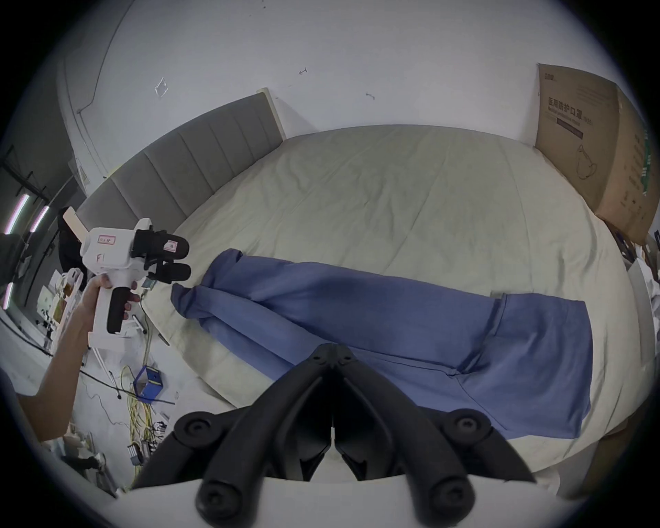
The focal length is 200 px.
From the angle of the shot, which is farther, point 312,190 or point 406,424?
point 312,190

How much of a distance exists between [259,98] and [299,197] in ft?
2.932

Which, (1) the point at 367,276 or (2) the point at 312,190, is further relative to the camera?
(2) the point at 312,190

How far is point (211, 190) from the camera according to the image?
71.2cm

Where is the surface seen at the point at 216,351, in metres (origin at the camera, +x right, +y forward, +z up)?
(-0.170, 0.242, -0.130)

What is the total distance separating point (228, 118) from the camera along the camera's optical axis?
2.210ft

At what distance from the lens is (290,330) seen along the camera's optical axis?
0.706ft

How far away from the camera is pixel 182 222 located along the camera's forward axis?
2.022 feet

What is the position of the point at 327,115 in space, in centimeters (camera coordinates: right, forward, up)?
(-1.3, 90.0, 84.2)

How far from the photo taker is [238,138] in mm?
758

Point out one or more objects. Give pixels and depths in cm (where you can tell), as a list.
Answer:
- cardboard box [599, 144]
- shirt [392, 313]: 21.3 cm

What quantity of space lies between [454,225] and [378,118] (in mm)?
879

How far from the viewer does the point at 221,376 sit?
215 millimetres

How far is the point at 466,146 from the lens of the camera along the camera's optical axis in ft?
1.621

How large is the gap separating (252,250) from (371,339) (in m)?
0.284

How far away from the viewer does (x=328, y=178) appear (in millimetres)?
491

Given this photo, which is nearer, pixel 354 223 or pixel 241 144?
pixel 354 223

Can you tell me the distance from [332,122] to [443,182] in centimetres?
86.7
